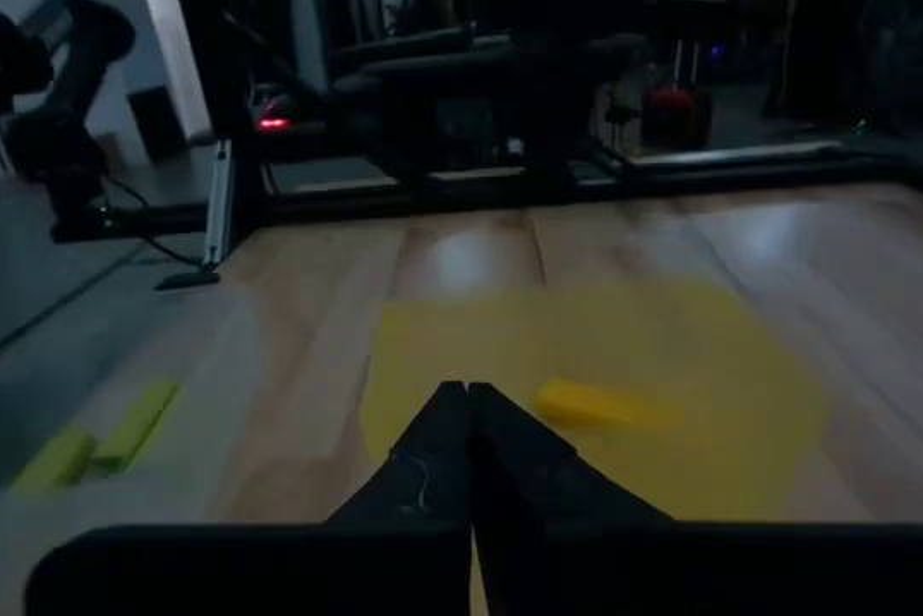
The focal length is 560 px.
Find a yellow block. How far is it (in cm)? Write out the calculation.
Location: (54, 471)
Edge pixels: (34, 492), (86, 433)
Apparent span = √((86 - 34)² + (492 - 433)²) = 79 px
True span ≈ 4.4 cm
Depth = focal length × true span / apparent span = 560 × 4.4 / 79 = 31.2 cm
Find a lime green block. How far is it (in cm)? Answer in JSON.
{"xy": [119, 450], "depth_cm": 32.3}
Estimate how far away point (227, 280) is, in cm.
55.1
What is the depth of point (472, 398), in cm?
9.7
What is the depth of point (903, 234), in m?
0.47
